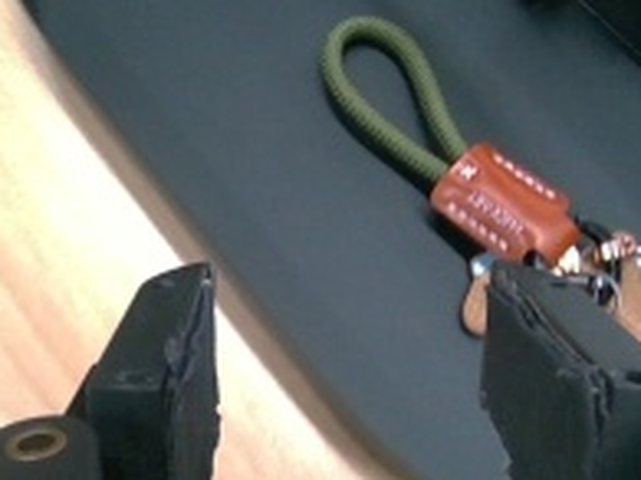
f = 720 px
the depth at the keychain at (491, 195)? Measure in inches. Roughly is fine. Leave out the unit. Answer: 8
What's the camera depth reading for point (553, 179)? Measure in inches. Roughly is fine. Leave out the unit. Answer: 9
For the log: distance between the keychain at (491, 195) and point (182, 294)? Measure in inches. Roughly is fine. Leave out the unit. Answer: 5
Which is farther from the spot the photo was taken from, point (609, 353) or point (37, 96)? Answer: point (37, 96)
Which is at a greater distance from the camera, point (152, 468) or point (4, 116)? Answer: point (4, 116)
Tell me if point (182, 294) is nearer to the camera than 6in. Answer: yep
What's the distance from my viewpoint to point (369, 73)? Measure in inches. Roughly is fine. Leave out the unit. Answer: 9
